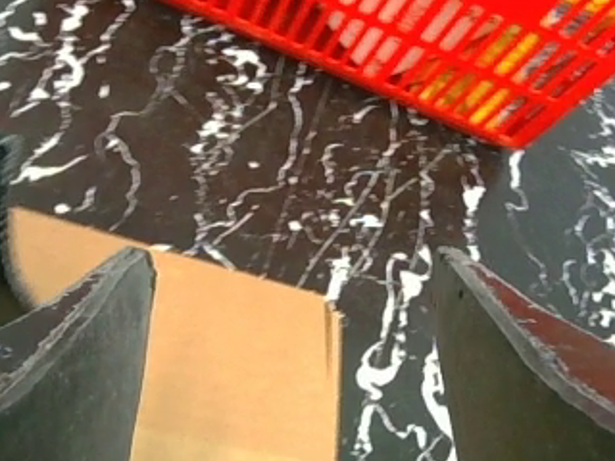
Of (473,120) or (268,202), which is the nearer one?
(268,202)

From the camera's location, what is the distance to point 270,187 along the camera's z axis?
0.465 metres

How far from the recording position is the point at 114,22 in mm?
496

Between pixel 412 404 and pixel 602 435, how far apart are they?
35.6cm

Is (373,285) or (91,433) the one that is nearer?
(91,433)

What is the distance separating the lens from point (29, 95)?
429 mm

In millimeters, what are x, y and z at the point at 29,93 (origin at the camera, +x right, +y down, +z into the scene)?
(-161, -80, 430)

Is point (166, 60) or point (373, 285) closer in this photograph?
point (373, 285)

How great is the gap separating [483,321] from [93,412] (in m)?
0.057

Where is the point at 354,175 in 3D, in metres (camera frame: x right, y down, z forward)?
(0.031, -0.037, 0.504)

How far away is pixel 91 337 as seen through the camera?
0.107 meters

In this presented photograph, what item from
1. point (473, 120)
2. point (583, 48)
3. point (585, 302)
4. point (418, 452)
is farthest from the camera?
point (473, 120)

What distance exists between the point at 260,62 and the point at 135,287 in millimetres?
418

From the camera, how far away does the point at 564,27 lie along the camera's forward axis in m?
0.485

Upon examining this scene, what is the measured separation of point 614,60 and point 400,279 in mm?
209

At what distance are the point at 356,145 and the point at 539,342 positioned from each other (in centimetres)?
43.3

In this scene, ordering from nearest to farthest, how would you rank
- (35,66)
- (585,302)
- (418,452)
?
(418,452)
(35,66)
(585,302)

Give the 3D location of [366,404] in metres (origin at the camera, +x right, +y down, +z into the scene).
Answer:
(0.031, 0.091, 0.404)

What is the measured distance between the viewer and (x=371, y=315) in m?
0.440

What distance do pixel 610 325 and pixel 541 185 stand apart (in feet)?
0.401

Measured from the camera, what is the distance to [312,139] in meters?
0.509

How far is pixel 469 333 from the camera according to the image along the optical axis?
0.121m

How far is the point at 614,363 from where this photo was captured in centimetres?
9.0
